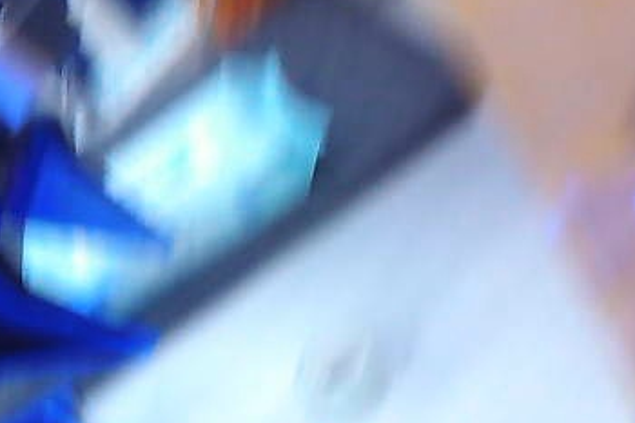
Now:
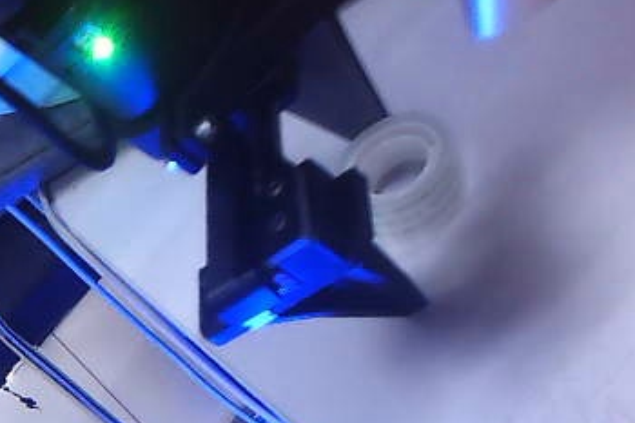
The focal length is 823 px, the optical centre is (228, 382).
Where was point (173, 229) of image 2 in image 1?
[178, 421]
